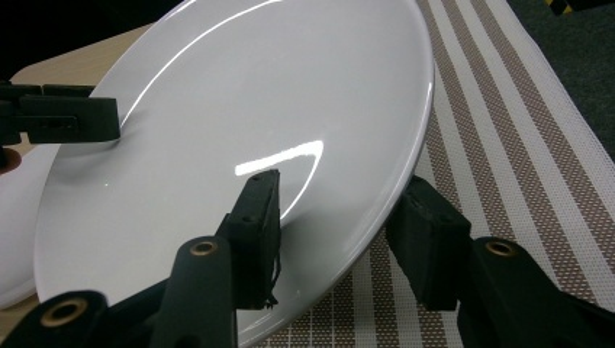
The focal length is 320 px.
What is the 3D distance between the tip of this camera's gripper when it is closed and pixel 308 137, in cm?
2.1

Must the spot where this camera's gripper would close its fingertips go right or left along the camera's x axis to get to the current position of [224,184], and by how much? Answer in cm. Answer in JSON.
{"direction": "left", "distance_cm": 4.3}

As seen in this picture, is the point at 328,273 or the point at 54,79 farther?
the point at 54,79

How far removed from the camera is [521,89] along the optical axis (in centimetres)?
22.3

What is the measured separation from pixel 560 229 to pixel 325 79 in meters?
0.150

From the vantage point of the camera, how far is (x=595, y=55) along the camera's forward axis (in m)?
0.923

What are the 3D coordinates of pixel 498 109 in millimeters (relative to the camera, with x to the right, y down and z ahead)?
(134, -45, 220)

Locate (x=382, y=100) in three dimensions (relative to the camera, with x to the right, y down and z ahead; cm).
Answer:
(2.3, -2.2, 9.7)

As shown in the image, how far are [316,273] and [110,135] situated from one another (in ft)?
0.494

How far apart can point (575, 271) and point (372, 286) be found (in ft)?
0.325

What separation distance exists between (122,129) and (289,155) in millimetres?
125

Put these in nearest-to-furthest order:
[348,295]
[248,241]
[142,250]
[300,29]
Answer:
[248,241] < [142,250] < [300,29] < [348,295]

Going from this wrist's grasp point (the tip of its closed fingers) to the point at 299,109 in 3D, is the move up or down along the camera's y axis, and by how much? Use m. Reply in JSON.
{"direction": "up", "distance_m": 0.032}

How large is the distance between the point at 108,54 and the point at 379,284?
22.14 inches

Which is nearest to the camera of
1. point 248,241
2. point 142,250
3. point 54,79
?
point 248,241

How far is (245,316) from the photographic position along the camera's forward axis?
0.083m

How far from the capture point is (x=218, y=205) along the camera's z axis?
0.403ft

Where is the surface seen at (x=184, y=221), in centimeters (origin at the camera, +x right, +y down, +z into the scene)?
(-4.9, 1.9, 12.6)

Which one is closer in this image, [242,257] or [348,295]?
[242,257]

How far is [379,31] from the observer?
0.111 m

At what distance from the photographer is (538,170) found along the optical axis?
0.187m

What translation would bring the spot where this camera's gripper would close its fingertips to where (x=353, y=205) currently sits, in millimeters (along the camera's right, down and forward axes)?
(4, 2, -24)

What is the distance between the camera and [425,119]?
0.280ft

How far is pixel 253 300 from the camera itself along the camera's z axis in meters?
0.073

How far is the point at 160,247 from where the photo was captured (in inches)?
4.77

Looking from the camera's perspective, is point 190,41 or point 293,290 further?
point 190,41
